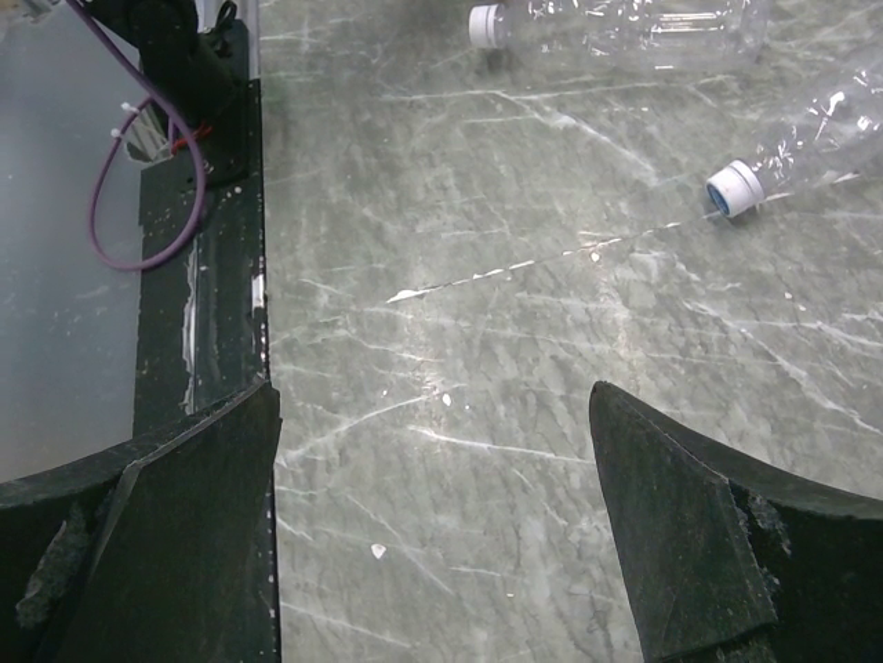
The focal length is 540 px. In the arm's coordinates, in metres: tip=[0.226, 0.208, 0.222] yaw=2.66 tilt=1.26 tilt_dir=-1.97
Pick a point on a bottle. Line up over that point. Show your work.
Bottle: at (825, 134)
Spot straight below the gripper: (526, 477)
Error right in the image ≈ 0.209 m
Error up in the image ≈ 0.212 m
Image right, in the arm's axes = (cos(yaw), sin(yaw)) = (cos(2.66), sin(2.66)) = (-0.886, 0.463)
Image up, in the arm's axes = (-sin(yaw), cos(yaw)) = (-0.463, -0.886)
Move = error right × image right + error up × image up = 0.209 × (-0.886, 0.463) + 0.212 × (-0.463, -0.886) = (-0.283, -0.091) m
Target = tip + move = (0.226, 0.208) + (-0.283, -0.091) = (-0.057, 0.117) m
Distance to move = √((-0.283)² + (-0.091)²) = 0.297 m
Already lined up (within 0.02 m)? 0.297 ≥ 0.02, so no
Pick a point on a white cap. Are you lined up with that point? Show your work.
White cap: at (734, 187)
Spot straight below the gripper: (526, 477)
Error right in the image ≈ 0.143 m
Error up in the image ≈ 0.171 m
Image right, in the arm's axes = (cos(yaw), sin(yaw)) = (cos(2.66), sin(2.66)) = (-0.886, 0.463)
Image up, in the arm's axes = (-sin(yaw), cos(yaw)) = (-0.463, -0.886)
Move = error right × image right + error up × image up = 0.143 × (-0.886, 0.463) + 0.171 × (-0.463, -0.886) = (-0.206, -0.085) m
Target = tip + move = (0.226, 0.208) + (-0.206, -0.085) = (0.020, 0.123) m
Distance to move = √((-0.206)² + (-0.085)²) = 0.223 m
Lined up (within 0.02 m)? 0.223 ≥ 0.02, so no
